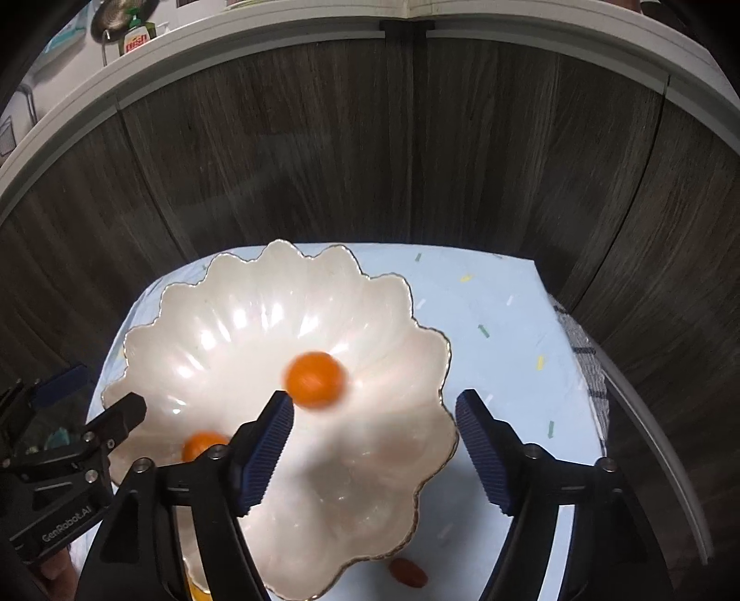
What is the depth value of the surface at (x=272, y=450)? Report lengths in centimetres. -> Roughly 8.7 cm from the viewpoint.
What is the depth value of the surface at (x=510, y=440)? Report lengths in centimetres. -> Roughly 7.7 cm from the viewpoint.
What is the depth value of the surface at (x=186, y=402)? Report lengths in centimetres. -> Roughly 21.7 cm from the viewpoint.
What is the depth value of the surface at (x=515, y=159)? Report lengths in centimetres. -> Roughly 28.4 cm from the viewpoint.
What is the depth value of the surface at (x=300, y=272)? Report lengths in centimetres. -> Roughly 25.0 cm from the viewpoint.
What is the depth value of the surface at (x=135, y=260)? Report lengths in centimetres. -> Roughly 33.0 cm from the viewpoint.
